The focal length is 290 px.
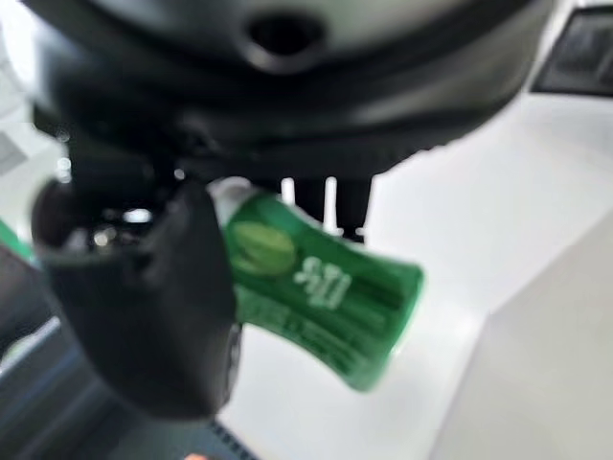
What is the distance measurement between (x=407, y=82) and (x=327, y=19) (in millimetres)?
20

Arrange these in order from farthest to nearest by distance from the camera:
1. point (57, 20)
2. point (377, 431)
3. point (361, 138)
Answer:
point (377, 431) > point (361, 138) > point (57, 20)

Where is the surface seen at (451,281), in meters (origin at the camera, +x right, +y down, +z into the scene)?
(0.351, 0.099, 0.698)

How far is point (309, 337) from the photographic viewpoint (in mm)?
85

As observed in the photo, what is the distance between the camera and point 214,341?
6.8cm

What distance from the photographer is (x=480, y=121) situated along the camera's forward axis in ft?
0.22

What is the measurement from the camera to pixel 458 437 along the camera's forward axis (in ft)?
1.71

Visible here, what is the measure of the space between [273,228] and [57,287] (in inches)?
2.01

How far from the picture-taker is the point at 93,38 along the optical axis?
44mm

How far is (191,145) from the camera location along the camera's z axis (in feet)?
0.19

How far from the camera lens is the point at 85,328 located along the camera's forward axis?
0.05 meters

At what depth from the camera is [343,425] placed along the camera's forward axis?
576 mm

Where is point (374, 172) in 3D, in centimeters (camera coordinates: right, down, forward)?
(1.9, -1.8, 7.9)

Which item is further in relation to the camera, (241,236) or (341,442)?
(341,442)

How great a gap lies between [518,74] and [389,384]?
64.7cm

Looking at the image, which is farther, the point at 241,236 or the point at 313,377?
the point at 313,377

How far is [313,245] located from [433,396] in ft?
2.04

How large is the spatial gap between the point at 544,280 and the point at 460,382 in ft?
1.01

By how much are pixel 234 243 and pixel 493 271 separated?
766 millimetres

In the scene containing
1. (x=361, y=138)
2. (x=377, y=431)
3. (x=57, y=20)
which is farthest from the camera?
(x=377, y=431)

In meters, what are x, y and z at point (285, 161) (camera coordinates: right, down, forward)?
(-0.005, -0.019, 0.070)

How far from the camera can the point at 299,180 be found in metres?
0.10
